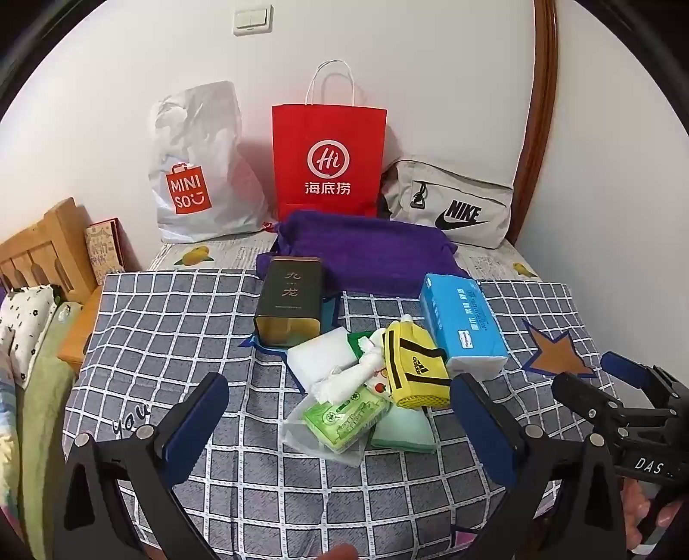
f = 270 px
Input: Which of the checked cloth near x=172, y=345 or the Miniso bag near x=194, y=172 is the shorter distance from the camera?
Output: the checked cloth
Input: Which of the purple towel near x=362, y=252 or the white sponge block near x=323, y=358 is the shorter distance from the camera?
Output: the white sponge block
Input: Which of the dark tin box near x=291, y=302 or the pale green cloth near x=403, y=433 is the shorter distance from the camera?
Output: the pale green cloth
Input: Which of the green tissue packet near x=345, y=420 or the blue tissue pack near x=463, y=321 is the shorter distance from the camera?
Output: the green tissue packet
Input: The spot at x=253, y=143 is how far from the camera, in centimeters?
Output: approximately 54.6 cm
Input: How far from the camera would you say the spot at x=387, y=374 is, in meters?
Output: approximately 0.264 m
